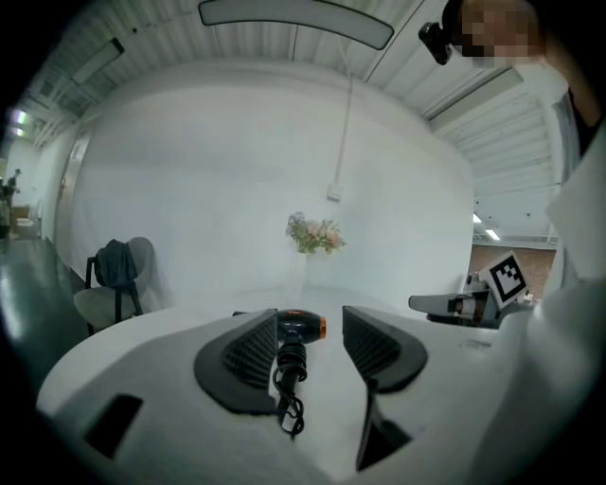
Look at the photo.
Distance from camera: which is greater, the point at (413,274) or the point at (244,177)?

point at (413,274)

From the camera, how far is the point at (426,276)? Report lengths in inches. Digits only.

39.7

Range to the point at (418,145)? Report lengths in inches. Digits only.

37.8

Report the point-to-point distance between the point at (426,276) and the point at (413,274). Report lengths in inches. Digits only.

7.6

